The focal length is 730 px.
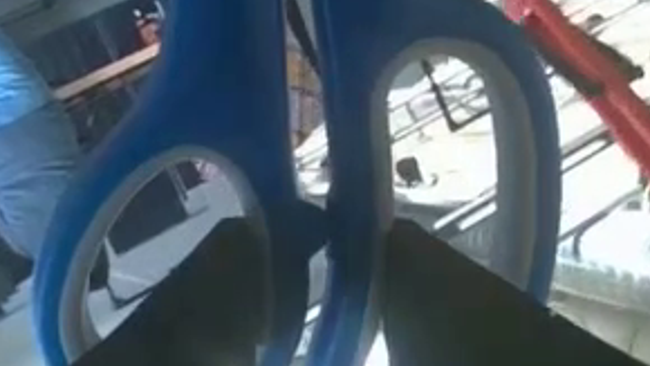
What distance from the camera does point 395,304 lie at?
0.255ft

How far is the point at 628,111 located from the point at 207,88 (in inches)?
12.62

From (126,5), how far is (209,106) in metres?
3.090

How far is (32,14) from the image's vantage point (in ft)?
9.050

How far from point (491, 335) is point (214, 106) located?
0.046 meters

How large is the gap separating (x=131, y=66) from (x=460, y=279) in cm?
307.6

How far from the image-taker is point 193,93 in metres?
0.096

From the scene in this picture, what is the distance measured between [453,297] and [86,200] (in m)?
0.049

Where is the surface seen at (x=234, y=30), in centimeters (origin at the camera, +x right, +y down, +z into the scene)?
(-1.2, -2.0, 9.5)

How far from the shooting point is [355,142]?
9.8 cm

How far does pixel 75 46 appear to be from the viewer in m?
2.880

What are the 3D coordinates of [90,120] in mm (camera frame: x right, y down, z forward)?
(-985, -263, 2960)

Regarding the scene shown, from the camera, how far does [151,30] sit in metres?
3.057

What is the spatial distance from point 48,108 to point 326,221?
2.768 m

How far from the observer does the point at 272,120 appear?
9.7cm

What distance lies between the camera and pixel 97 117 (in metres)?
2.977

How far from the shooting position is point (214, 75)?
96 mm

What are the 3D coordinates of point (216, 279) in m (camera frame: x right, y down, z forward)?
(-0.012, 0.011, 0.082)
